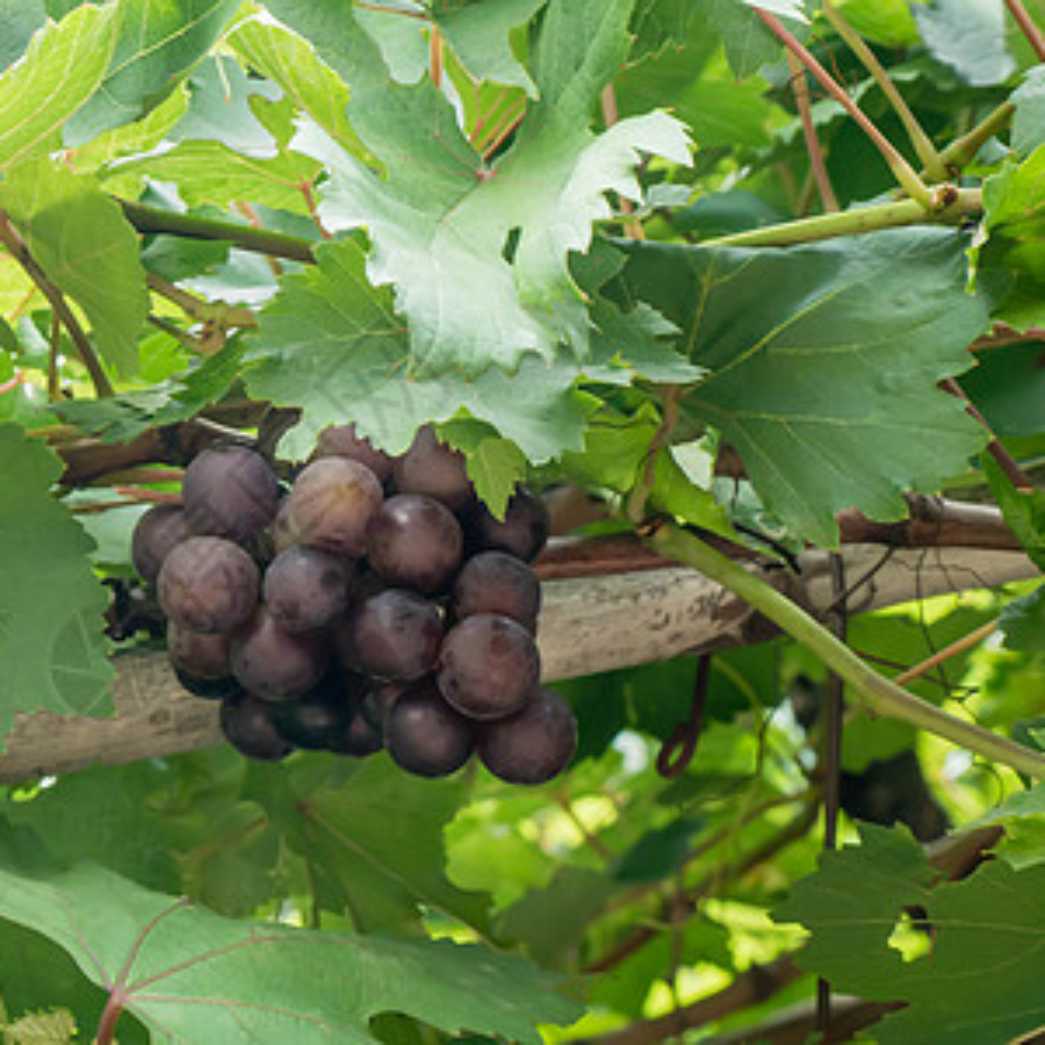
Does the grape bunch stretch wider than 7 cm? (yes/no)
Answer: Yes.
